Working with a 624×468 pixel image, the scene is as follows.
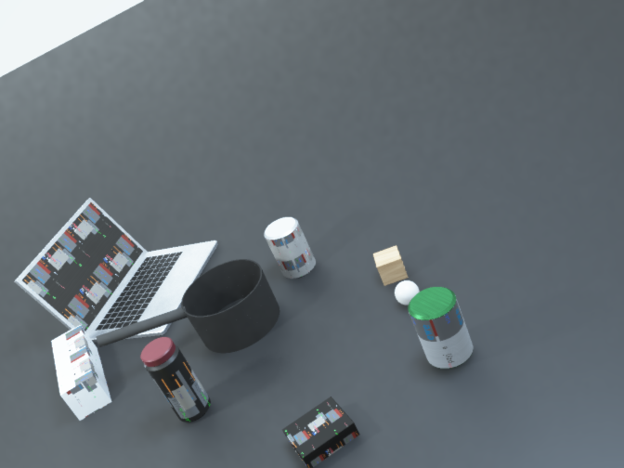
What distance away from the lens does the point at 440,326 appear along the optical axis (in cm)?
106.5

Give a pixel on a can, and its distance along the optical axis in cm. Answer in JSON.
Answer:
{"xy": [440, 327], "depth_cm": 106.6}

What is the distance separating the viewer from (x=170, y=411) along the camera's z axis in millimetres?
1275

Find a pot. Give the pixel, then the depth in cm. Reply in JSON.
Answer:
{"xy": [216, 298], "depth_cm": 146.8}

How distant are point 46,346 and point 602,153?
1267 millimetres

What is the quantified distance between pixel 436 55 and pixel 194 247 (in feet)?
3.303

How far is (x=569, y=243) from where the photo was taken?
4.116 feet

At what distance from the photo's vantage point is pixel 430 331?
1074mm

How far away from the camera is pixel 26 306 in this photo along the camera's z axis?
6.023 feet

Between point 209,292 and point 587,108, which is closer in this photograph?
point 209,292

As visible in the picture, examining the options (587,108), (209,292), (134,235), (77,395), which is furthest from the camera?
(134,235)

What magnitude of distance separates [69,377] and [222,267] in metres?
0.359

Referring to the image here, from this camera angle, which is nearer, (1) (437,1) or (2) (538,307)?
(2) (538,307)

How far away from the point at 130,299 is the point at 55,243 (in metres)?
0.211

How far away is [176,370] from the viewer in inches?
46.28

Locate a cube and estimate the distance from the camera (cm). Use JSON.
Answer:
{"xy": [390, 266], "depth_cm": 132.6}

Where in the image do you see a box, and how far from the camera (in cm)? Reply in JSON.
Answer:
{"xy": [320, 432], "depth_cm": 106.3}

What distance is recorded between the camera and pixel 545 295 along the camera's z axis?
117.0cm

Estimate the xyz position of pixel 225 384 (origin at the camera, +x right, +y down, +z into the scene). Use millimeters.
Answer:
(-155, 270, 1281)

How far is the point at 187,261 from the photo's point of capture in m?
1.690

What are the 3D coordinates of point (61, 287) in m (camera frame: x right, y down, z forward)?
(-0.556, 0.119, 1.580)
